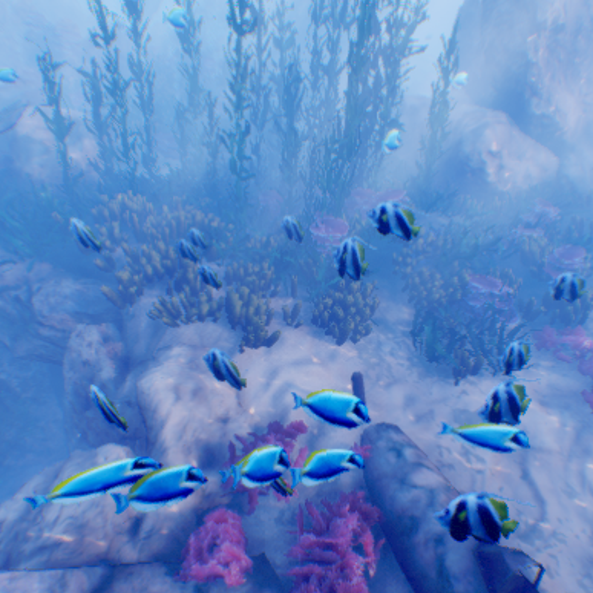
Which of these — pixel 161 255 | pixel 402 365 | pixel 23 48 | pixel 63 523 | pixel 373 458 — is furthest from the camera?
pixel 23 48

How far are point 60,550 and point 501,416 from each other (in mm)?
5956

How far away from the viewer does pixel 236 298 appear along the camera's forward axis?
9.97m

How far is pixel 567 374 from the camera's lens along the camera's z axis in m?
10.4

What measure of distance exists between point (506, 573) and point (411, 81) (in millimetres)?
38364

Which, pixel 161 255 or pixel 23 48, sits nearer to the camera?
pixel 161 255

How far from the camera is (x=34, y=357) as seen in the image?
11.4m

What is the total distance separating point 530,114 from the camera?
52.8ft

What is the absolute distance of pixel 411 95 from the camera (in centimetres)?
1997

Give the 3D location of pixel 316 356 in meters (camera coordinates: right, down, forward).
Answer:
(0.44, 1.28, 10.06)

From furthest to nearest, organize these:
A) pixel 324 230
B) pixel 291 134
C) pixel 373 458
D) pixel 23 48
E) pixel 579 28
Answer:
pixel 23 48, pixel 579 28, pixel 291 134, pixel 324 230, pixel 373 458

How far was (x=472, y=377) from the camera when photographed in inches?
403

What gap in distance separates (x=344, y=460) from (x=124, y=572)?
4.05m

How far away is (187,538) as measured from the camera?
628cm

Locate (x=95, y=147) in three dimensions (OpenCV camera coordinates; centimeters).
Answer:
(-629, -458, 1666)

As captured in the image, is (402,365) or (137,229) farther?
(137,229)

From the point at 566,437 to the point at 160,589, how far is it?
7480 mm

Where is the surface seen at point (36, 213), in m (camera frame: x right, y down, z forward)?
(-6.57, -2.00, 13.28)

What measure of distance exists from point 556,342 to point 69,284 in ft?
36.5

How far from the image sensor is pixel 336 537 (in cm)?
616

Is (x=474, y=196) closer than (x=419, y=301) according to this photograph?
No

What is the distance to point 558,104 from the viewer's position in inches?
633

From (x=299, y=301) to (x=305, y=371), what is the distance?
169cm
